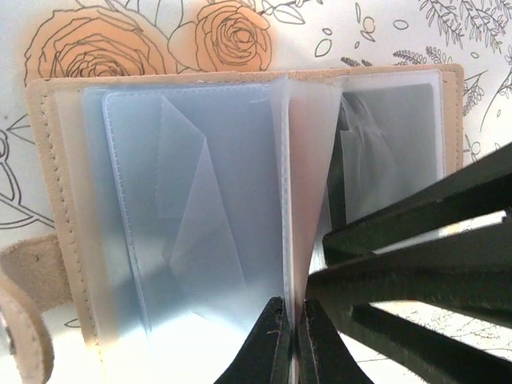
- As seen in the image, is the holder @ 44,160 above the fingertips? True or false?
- True
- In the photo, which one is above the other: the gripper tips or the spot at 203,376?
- The gripper tips
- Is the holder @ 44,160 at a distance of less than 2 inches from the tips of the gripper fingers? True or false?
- False
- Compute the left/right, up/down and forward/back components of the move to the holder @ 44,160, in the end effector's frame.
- 2.7 inches left / 1.6 inches up / 0.6 inches forward
